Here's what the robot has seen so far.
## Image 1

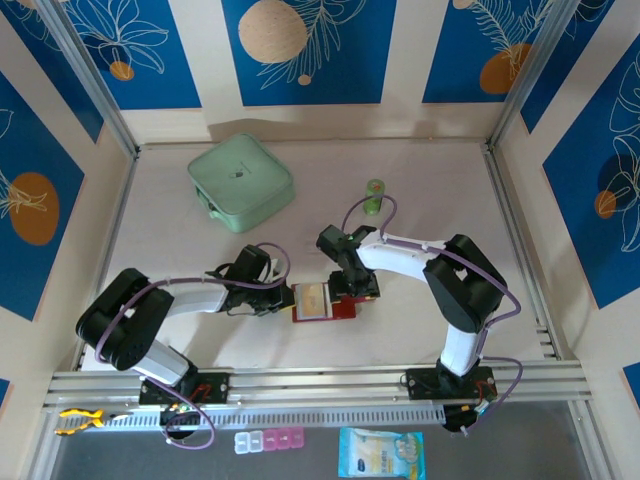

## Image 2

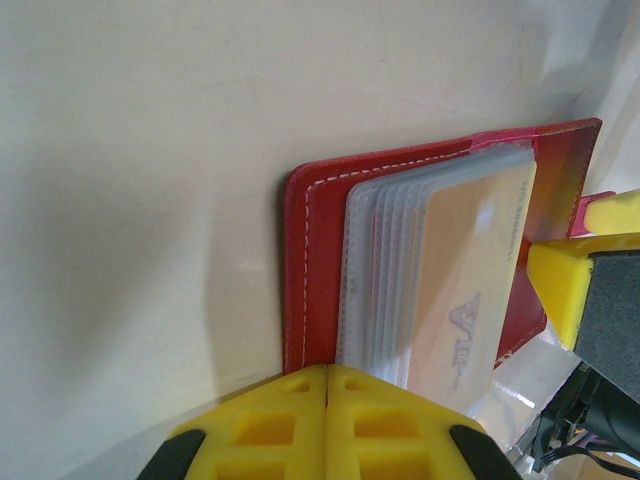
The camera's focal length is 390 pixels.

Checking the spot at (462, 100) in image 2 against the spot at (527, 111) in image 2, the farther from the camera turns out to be the spot at (527, 111) in image 2.
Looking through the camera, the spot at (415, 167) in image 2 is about 85 mm away.
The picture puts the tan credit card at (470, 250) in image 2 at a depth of 98 mm.
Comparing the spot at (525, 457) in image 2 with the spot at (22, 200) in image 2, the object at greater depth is the spot at (525, 457) in image 2.
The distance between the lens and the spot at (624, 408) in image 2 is 344 mm.
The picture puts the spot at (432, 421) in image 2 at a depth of 66 mm.
